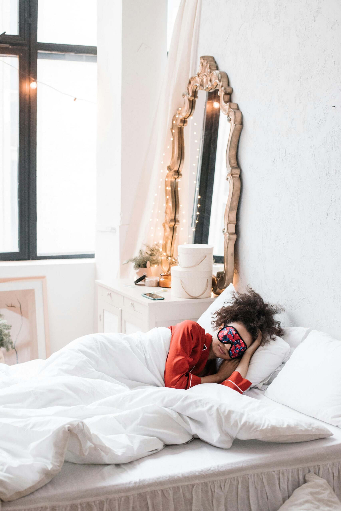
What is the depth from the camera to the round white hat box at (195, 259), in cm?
266.2
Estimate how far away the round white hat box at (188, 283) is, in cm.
267.6
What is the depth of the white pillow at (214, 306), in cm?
243.2
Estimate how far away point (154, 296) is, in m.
2.684
